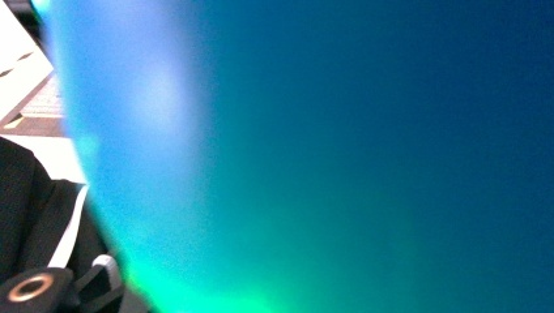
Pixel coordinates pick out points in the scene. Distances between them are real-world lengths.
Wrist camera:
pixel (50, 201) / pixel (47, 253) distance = 59 mm
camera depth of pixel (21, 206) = 281 mm
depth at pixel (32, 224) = 289 mm
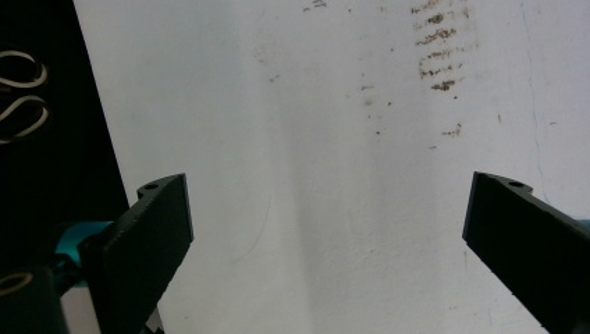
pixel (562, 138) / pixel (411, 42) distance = 132 mm
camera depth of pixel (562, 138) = 217 mm
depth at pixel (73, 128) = 321 mm
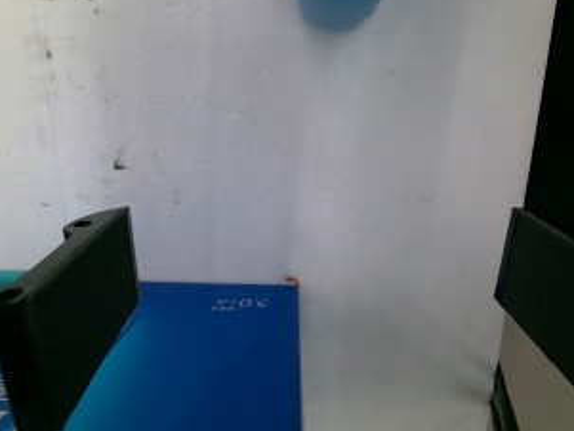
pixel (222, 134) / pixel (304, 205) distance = 68 mm
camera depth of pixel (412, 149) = 256 mm
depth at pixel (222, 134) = 255 mm
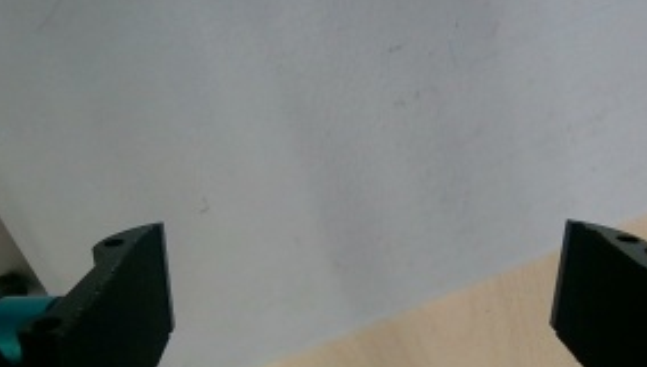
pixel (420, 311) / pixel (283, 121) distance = 150 mm
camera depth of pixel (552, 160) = 280 mm
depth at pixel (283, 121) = 258 mm
